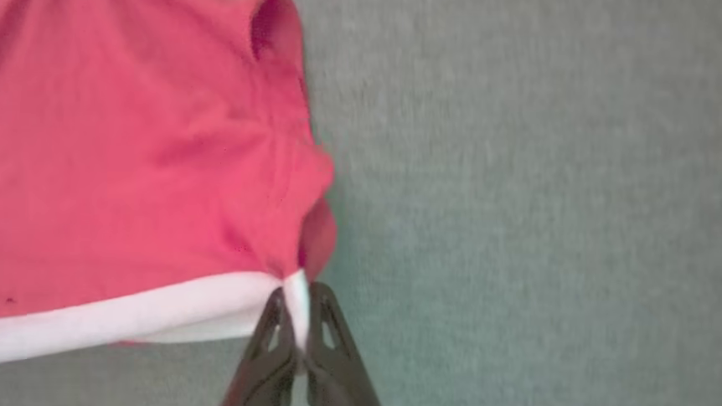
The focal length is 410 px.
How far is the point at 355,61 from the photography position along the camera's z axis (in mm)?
165

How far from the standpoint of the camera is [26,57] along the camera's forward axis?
0.156m

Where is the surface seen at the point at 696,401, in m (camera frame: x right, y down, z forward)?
(0.127, 0.075, 0.163)

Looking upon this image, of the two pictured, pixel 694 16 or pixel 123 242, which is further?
pixel 694 16

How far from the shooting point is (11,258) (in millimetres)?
143

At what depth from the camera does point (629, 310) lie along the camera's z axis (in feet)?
0.531

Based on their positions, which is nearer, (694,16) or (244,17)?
(244,17)

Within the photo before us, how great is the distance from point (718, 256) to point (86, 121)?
0.241 meters

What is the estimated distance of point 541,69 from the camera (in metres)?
0.165

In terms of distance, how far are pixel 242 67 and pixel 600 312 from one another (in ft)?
0.524

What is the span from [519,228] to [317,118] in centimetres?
8.5

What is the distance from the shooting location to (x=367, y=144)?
163mm

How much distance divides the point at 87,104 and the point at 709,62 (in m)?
0.228

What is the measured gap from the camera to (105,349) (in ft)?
0.530

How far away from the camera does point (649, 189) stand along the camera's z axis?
16.3 centimetres

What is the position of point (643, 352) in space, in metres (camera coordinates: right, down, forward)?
(0.105, 0.056, 0.162)

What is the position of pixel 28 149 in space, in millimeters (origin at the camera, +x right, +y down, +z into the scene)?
(-135, -23, 154)

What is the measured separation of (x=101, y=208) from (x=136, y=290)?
0.122 feet

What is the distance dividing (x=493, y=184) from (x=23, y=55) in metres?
0.191

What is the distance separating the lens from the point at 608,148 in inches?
6.44
